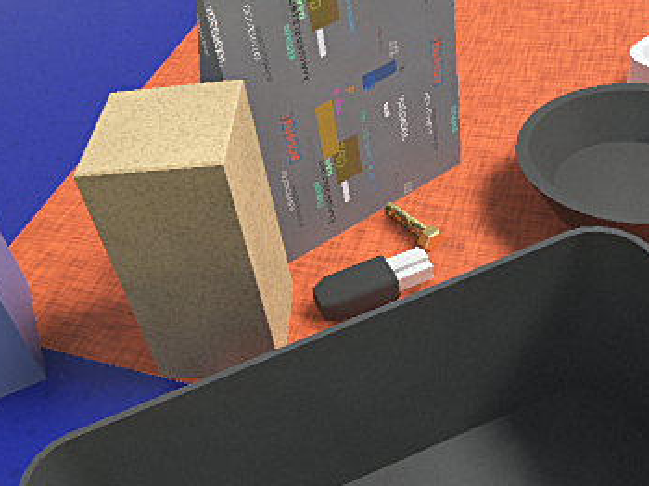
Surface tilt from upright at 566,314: 0°
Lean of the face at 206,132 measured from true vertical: 90°
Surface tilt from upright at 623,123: 28°
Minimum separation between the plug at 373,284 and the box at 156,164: 9 millimetres
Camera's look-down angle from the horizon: 44°
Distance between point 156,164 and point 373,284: 107 millimetres
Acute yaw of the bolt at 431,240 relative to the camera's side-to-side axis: 53°
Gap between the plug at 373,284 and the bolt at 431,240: 5 millimetres
